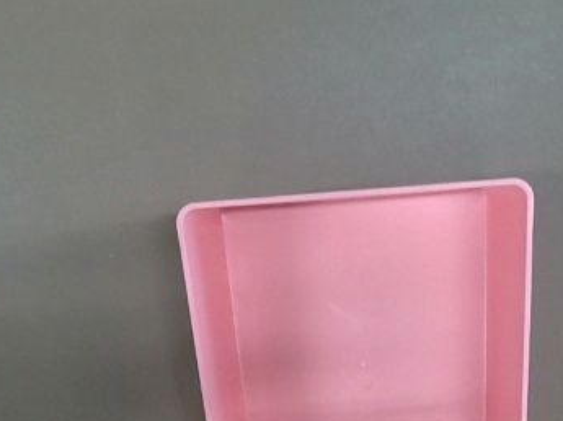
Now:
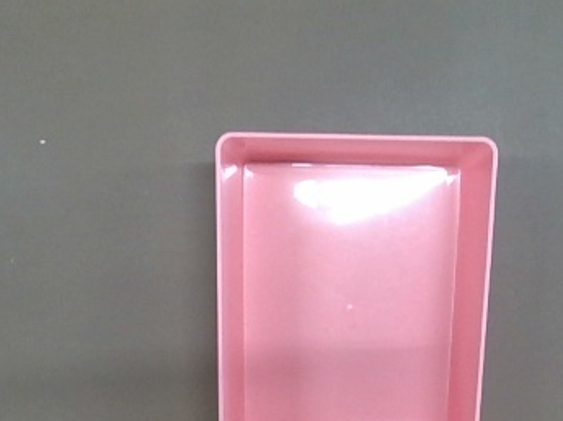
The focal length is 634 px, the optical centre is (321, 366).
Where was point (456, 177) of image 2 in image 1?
[481, 206]
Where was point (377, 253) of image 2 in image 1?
[390, 302]
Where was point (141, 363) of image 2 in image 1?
out of view
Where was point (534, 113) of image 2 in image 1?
out of view
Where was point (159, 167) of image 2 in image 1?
[120, 224]
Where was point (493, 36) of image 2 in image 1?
[519, 19]
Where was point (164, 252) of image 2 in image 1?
[140, 321]
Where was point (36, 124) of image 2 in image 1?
out of view
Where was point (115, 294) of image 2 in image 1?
[92, 371]
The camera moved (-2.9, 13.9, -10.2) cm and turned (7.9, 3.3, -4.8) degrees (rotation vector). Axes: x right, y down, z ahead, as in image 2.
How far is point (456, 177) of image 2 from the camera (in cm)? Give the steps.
In image 1: (481, 206)
Lens distortion: small
Without the rotation = (481, 206) rotated by (-7.9, -3.3, 4.8) degrees = (448, 310)
Disparity in y = 310 - 177 = 133 px
Pixels from centre = 310 - 366 = -56 px
Depth = (focal length * move down - pixels from centre * move ahead) / disparity = (634 * 13.9 - (-56) * (-10.2)) / 133 = (8812.6 - 571.2) / 133 = 8241.4 / 133 = 62.0 cm
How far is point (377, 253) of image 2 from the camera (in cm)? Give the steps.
In image 1: (390, 302)
Lens distortion: small
Without the rotation = (390, 302) rotated by (-7.9, -3.3, 4.8) degrees = (354, 394)
Disparity in y = 394 - 253 = 141 px
Pixels from centre = 394 - 366 = 28 px
Depth = (focal length * move down - pixels from centre * move ahead) / disparity = (634 * 13.9 - 28 * (-10.2)) / 141 = (8812.6 - (-285.6)) / 141 = 9098.2 / 141 = 64.5 cm
